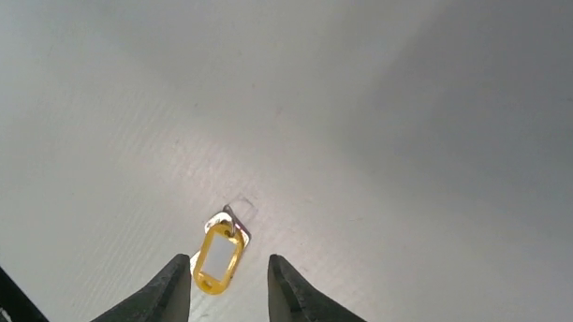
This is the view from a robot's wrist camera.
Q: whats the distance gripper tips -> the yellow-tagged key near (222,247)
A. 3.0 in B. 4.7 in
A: A. 3.0 in
